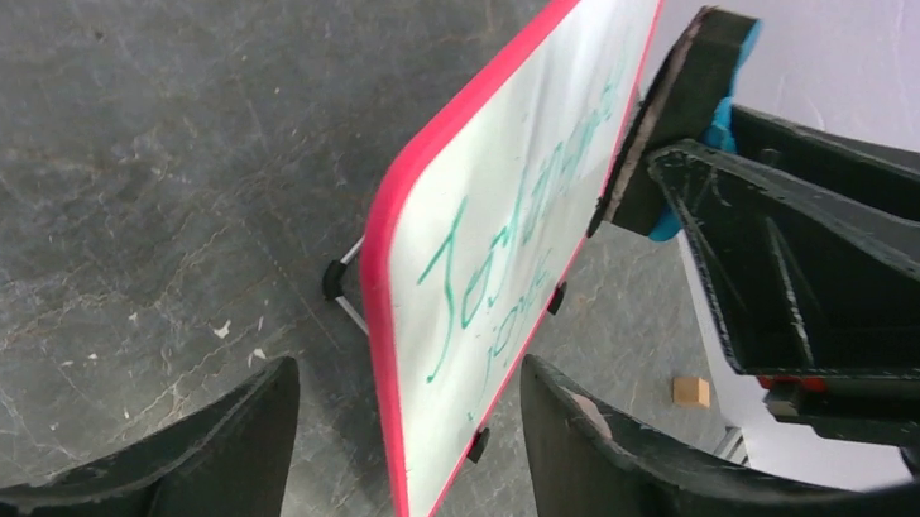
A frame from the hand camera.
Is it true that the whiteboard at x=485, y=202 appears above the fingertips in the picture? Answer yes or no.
Yes

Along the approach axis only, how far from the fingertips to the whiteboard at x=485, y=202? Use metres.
0.07 metres

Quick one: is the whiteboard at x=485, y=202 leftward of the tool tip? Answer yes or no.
No

